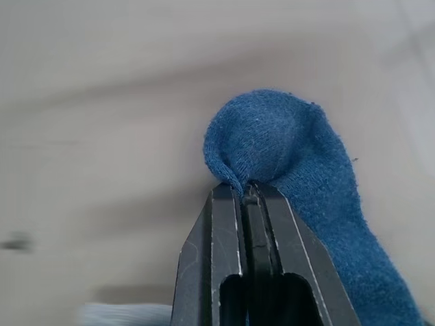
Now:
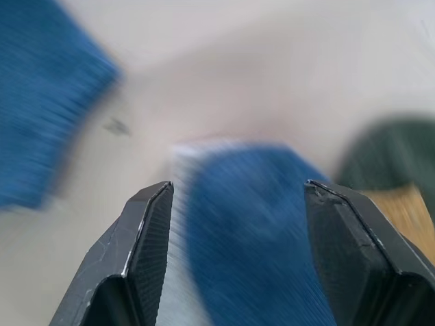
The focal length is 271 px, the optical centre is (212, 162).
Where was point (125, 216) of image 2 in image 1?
on the gripper
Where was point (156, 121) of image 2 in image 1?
[99, 259]
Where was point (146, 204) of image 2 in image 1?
on the gripper
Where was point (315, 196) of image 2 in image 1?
on the gripper
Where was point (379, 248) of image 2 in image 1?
on the gripper
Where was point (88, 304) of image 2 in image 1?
on the gripper
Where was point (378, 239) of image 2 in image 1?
on the gripper
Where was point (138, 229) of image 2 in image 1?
on the gripper
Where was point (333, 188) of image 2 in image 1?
on the gripper
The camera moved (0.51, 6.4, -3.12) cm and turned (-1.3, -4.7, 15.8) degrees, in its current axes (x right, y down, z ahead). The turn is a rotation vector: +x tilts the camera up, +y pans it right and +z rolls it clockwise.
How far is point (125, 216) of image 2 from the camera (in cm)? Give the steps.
In image 1: it moves with the camera, so can't triangulate
Depth ≈ 7.2 cm
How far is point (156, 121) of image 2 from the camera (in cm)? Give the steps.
In image 1: (99, 259)
Lens distortion: small
Corrected for the turn = (99, 259) rotated by (1.3, 4.7, -15.8) degrees = (153, 273)
Disparity in y = 273 - 121 = 152 px
Pixels from centre = 273 - 162 = 111 px
Depth = (focal length × move down - pixels from centre × move ahead) / disparity = (271 × 6.4 - 111 × (-3.12)) / 152 = (1734.4 - (-346.32)) / 152 = 2080.72 / 152 = 13.7 cm
